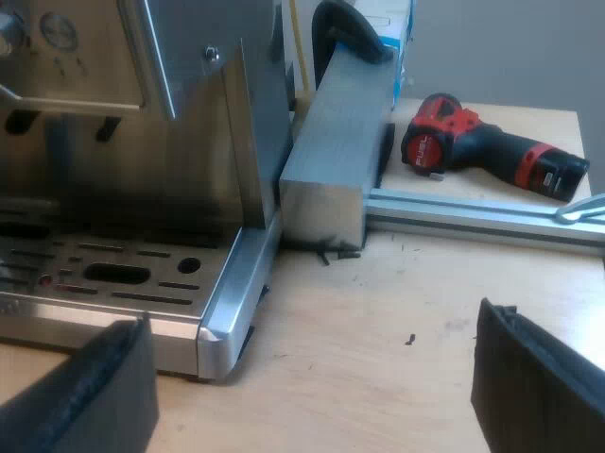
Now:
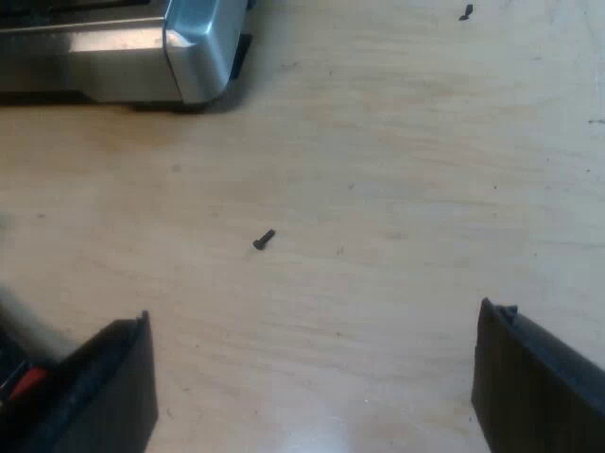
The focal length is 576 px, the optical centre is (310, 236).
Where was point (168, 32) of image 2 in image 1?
[202, 329]
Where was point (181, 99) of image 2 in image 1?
[197, 374]
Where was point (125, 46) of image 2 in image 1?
[166, 333]
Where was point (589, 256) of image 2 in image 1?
out of view
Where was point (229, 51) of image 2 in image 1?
[239, 342]
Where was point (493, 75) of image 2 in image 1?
[426, 391]
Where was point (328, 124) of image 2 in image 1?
[304, 408]
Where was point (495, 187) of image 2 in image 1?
out of view
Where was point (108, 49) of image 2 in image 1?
[154, 333]
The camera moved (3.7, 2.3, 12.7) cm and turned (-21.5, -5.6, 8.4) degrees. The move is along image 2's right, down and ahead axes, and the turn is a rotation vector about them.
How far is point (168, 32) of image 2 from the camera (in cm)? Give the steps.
Match in image 1: (202, 329)
Lens distortion: small
Without the rotation = (202, 329) rotated by (21.5, 5.6, -8.4) degrees = (258, 122)
Parallax in x = 258 - 168 = 90 px
Pixels from centre = 258 - 310 = -52 px
Depth = (focal length * move right - pixels from centre * move ahead) / parallax = (576 * 3.7 - (-52) * 12.7) / 90 = (2131.2 - (-660.4)) / 90 = 2791.6 / 90 = 31.0 cm
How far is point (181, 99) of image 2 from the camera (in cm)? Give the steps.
Match in image 1: (197, 374)
Lens distortion: small
Without the rotation = (197, 374) rotated by (21.5, 5.6, -8.4) degrees = (262, 165)
Parallax in x = 262 - 181 = 81 px
Pixels from centre = 262 - 310 = -48 px
Depth = (focal length * move right - pixels from centre * move ahead) / parallax = (576 * 3.7 - (-48) * 12.7) / 81 = (2131.2 - (-609.6)) / 81 = 2740.8 / 81 = 33.8 cm
